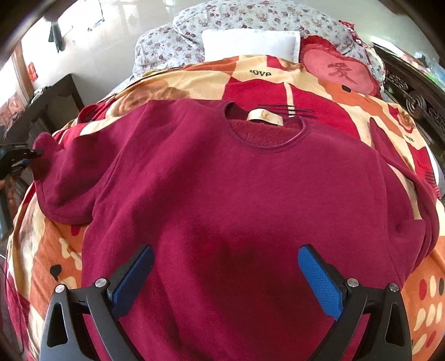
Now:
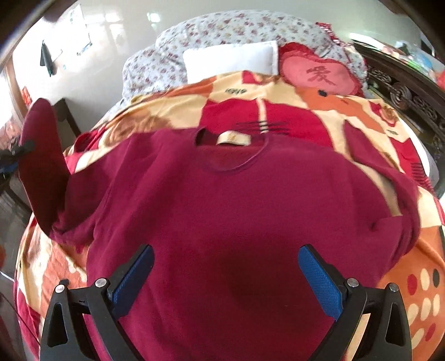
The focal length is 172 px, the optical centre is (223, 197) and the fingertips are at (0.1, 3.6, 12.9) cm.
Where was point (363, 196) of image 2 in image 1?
[392, 195]
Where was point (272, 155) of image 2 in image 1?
[313, 139]
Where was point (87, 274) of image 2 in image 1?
[83, 261]
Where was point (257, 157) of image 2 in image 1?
[298, 139]
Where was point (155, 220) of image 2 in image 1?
[173, 199]
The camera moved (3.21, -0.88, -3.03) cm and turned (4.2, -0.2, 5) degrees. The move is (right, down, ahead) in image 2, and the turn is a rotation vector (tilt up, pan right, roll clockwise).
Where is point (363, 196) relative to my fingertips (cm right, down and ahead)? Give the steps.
In image 1: (392, 195)
Lens distortion: too large to triangulate
Estimated depth ≈ 16.1 cm
Right of the camera ≈ 17.4 cm
Down from the camera ≈ -0.1 cm
From the fingertips = (right, down, depth) − fingertips = (17.4, -0.1, 16.1) − (0.1, 3.6, 12.9) = (17.3, -3.7, 3.2) cm
If I closed now, would that point be between the fingertips? no
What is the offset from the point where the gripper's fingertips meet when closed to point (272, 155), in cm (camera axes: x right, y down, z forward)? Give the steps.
In image 1: (313, 139)
Lens distortion: too large to triangulate
Estimated depth ≈ 19.1 cm
Right of the camera ≈ 5.7 cm
Down from the camera ≈ -4.8 cm
From the fingertips = (right, down, depth) − fingertips = (5.7, -4.8, 19.1) − (0.1, 3.6, 12.9) = (5.6, -8.4, 6.2) cm
If I closed now, would that point be between the fingertips? no
